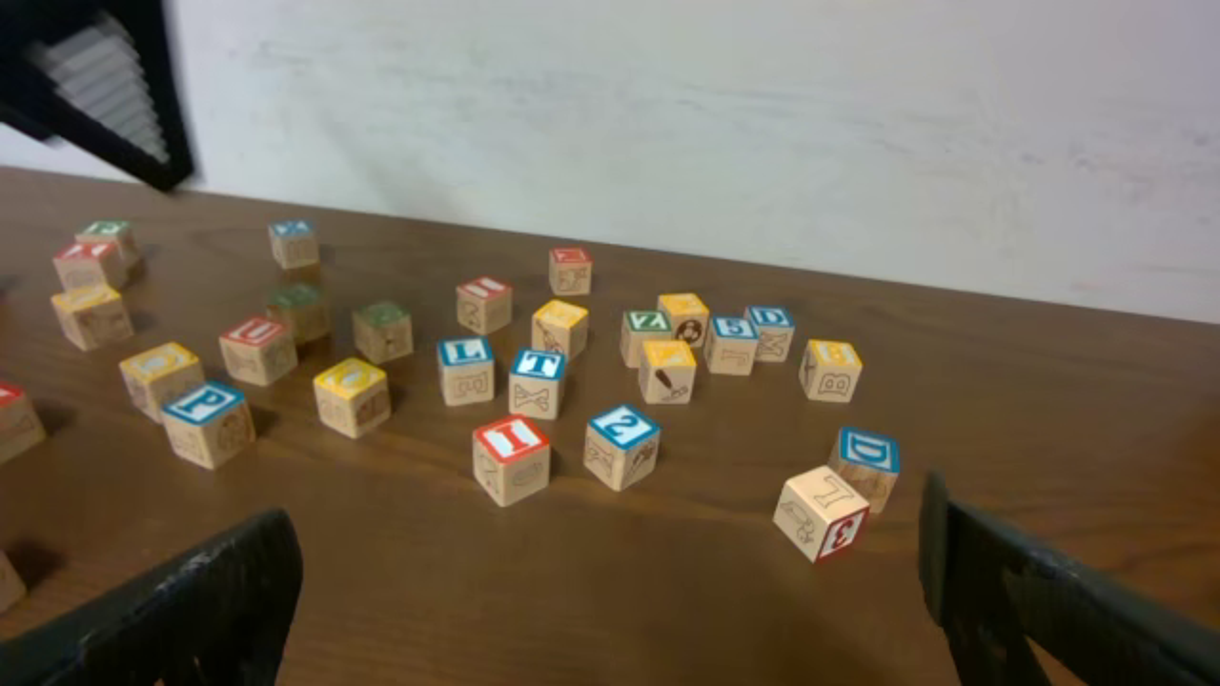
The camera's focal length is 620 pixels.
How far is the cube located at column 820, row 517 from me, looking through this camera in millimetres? approx. 294 millimetres
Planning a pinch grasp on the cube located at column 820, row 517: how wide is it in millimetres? approx. 45 millimetres
